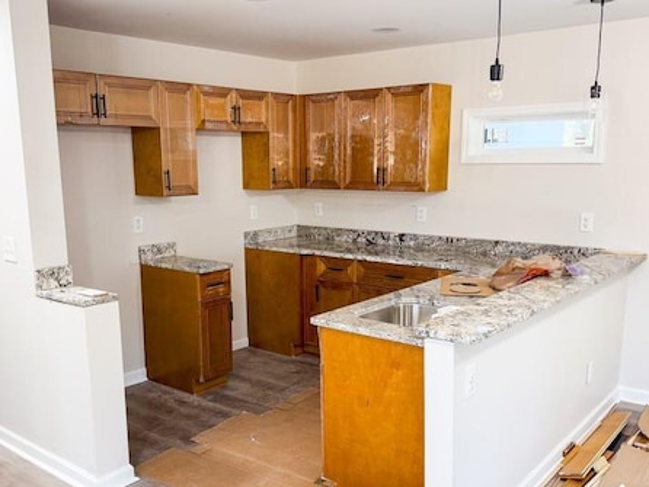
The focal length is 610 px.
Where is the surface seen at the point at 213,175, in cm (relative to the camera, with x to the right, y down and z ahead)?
(-90, -55, 491)

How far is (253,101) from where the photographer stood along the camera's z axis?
4.85 meters

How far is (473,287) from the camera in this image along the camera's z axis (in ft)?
10.4

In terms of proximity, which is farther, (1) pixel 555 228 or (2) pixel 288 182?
(2) pixel 288 182

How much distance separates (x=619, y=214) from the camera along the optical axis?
13.0ft

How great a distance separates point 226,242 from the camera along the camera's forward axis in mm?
5037

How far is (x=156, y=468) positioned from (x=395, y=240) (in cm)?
269

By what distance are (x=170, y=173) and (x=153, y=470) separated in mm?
2015

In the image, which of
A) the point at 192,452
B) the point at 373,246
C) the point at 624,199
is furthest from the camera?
the point at 373,246

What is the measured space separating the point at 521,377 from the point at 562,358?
542mm

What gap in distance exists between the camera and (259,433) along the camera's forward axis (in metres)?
3.52

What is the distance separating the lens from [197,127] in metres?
4.40

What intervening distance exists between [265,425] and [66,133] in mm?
2257

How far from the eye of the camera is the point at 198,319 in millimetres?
4065

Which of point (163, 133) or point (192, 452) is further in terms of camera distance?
point (163, 133)

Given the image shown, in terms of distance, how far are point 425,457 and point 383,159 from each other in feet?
9.21

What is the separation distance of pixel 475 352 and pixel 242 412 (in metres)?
2.02

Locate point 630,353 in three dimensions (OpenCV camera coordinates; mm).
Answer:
(2031, 738, 4045)

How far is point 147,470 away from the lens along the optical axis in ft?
10.1

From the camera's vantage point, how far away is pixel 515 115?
432 centimetres

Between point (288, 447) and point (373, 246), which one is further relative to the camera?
point (373, 246)

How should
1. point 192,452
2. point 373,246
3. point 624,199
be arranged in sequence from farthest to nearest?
point 373,246 > point 624,199 > point 192,452

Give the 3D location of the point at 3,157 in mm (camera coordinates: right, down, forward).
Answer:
(-1600, -426, 2997)
